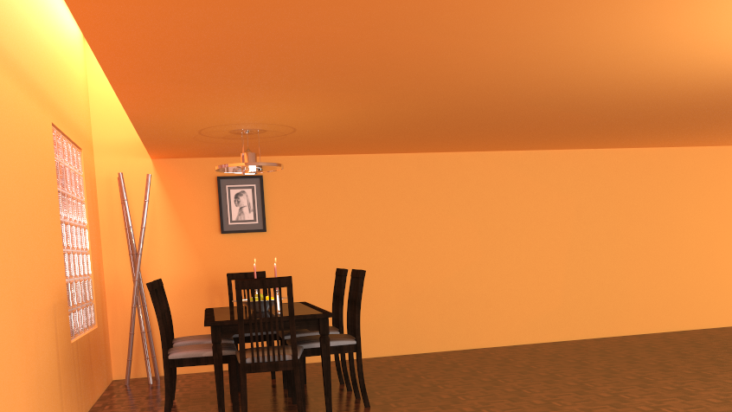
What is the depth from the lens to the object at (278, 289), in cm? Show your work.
Edge pixels: (274, 259), (279, 307)
Actual size across the line of sight ≈ 28.2 cm
Apparent size = sqrt((279 - 274)^2 + (307 - 259)^2) = 48 px
Focal length ≈ 770 px
Distance from the camera = focal length * actual size / apparent size = 770 * 28.2 / 48 = 452.4 cm
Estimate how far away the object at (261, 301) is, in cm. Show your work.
Edge pixels: (229, 300), (283, 310)
Actual size across the line of sight ≈ 33.1 cm
Apparent size = sqrt((283 - 229)^2 + (310 - 300)^2) = 55 px
Distance from the camera = focal length * actual size / apparent size = 770 * 33.1 / 55 = 463.4 cm
